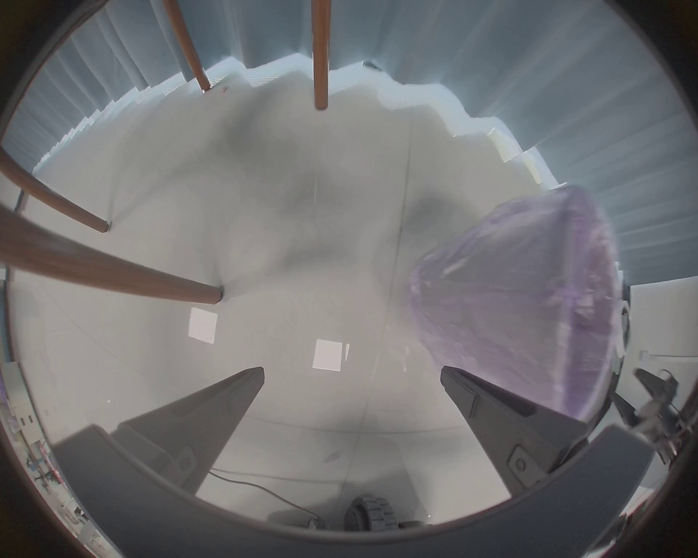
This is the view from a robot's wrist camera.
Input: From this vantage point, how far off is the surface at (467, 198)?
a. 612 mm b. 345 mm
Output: b
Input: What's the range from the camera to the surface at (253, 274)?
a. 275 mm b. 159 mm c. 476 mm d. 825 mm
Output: a
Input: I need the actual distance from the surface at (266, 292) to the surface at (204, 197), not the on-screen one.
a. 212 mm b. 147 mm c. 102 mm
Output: a
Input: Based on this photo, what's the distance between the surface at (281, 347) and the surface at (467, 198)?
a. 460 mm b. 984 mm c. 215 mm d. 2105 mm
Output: a
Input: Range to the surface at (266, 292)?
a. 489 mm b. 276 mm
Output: b
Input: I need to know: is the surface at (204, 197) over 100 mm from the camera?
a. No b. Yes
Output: b
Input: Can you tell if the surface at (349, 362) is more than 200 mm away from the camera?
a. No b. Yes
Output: b
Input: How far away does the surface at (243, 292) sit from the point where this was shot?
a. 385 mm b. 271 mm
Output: b
